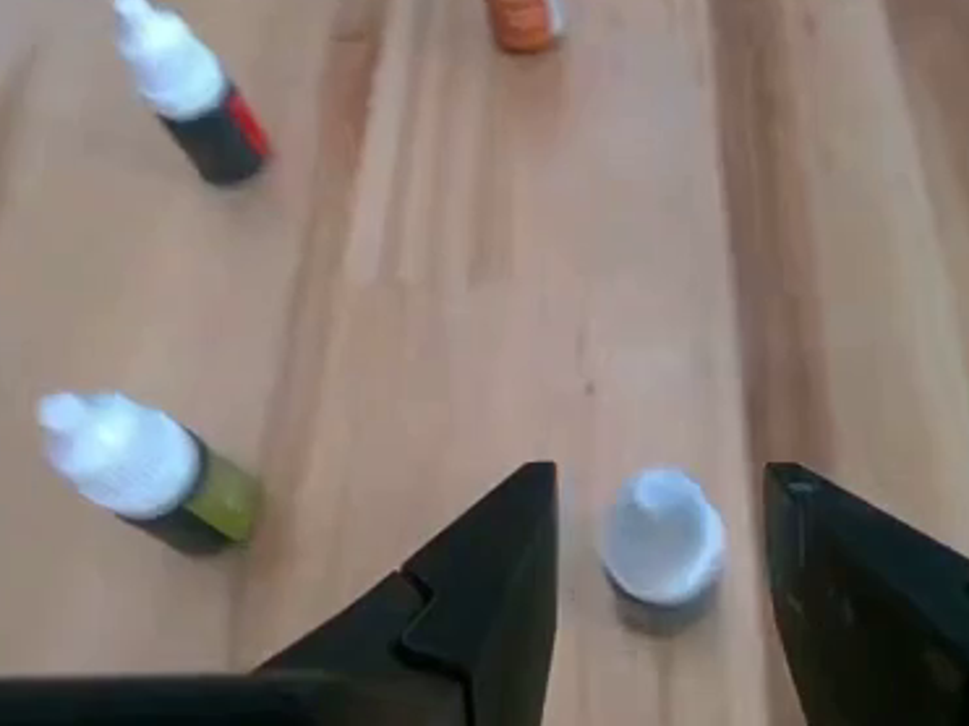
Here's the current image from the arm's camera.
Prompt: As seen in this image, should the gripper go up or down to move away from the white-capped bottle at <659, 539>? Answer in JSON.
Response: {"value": "up"}

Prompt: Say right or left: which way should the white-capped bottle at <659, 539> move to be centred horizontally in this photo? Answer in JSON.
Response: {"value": "left"}

